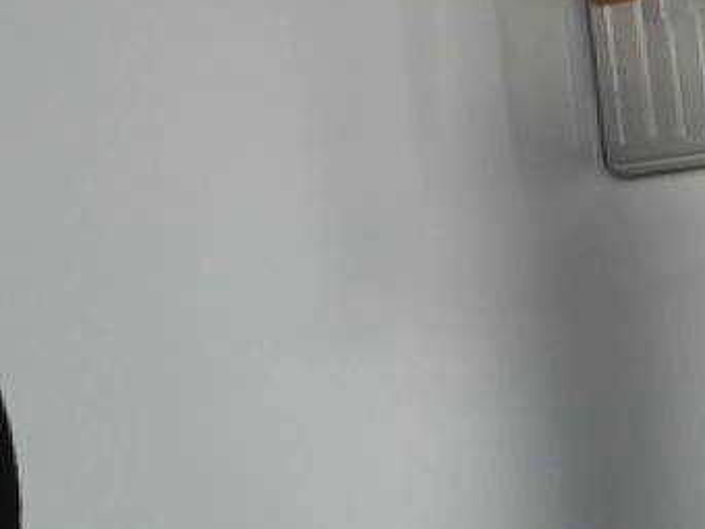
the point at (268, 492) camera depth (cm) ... 41.0
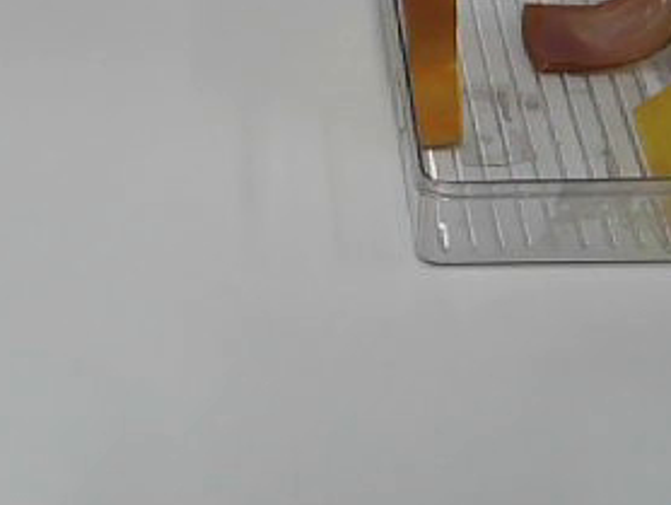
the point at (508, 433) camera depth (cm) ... 42.6
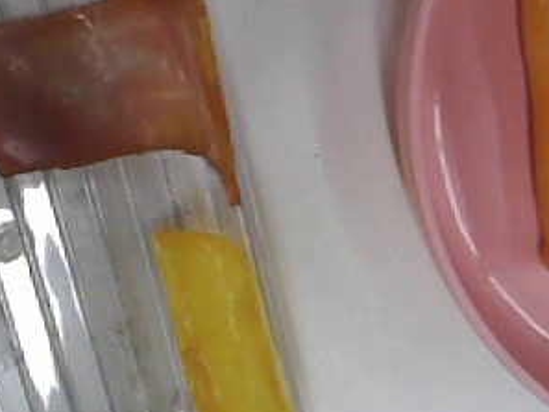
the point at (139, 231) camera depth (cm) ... 26.2
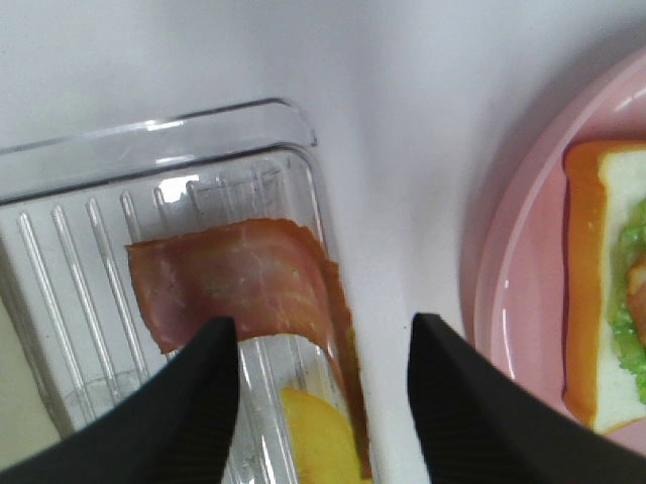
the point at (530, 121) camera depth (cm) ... 18.6
